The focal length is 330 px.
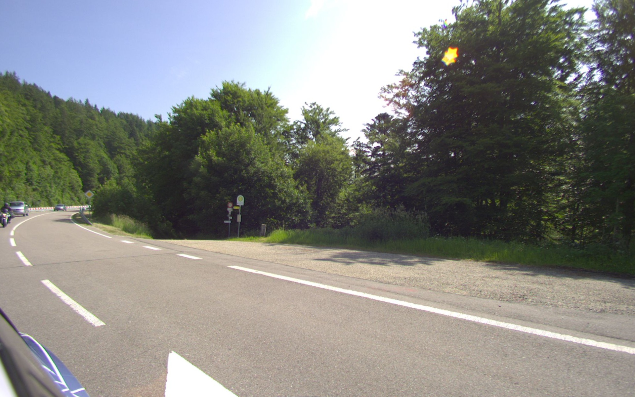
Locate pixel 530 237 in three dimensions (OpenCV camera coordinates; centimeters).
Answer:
(1235, 222, 1866)

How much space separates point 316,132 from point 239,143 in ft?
51.8

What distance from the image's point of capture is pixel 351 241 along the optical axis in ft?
56.5

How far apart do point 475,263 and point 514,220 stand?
1033 centimetres

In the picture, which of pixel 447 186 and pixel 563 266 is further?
pixel 447 186

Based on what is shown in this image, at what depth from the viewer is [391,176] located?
108 feet

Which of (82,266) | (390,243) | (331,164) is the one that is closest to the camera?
(82,266)

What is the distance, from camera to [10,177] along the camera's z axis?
60548 millimetres

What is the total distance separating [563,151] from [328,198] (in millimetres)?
22998

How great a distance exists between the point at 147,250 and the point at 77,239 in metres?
7.13

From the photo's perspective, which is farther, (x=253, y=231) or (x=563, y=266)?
(x=253, y=231)

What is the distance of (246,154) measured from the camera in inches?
981

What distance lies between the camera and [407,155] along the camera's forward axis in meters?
34.2

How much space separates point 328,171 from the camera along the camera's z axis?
33.0 m

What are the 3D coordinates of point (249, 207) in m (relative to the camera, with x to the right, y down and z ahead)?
(-4.88, 0.75, 25.49)

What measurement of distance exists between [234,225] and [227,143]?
659 cm

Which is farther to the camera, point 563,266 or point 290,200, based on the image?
point 290,200

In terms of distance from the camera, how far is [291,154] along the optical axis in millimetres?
40419

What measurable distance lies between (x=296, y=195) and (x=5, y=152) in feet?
215

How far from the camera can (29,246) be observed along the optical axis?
41.8 ft

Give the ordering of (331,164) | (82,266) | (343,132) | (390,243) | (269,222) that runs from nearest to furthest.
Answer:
(82,266), (390,243), (269,222), (331,164), (343,132)

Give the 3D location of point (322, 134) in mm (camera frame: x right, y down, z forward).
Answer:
(1226, -7335, 39822)

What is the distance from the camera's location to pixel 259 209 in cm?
2602
